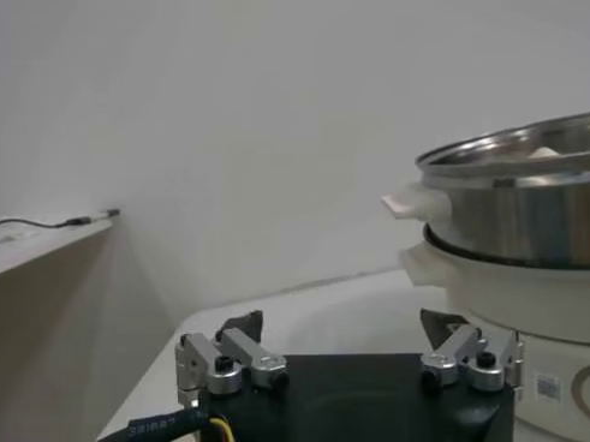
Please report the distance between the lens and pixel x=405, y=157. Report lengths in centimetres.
It's roughly 67.5 cm from the lens.
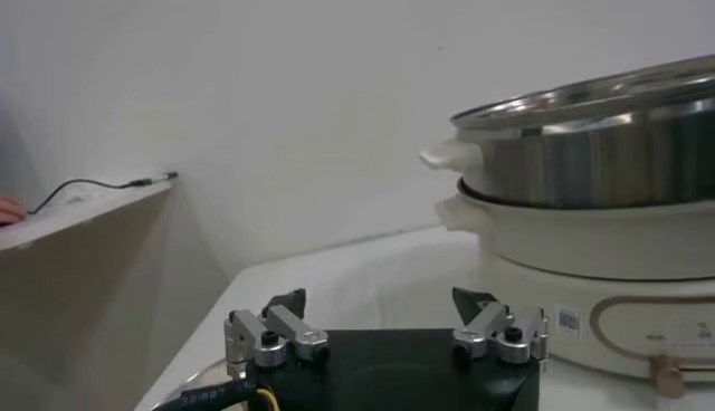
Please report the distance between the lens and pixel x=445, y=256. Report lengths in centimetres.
It's roughly 59.3 cm from the lens.
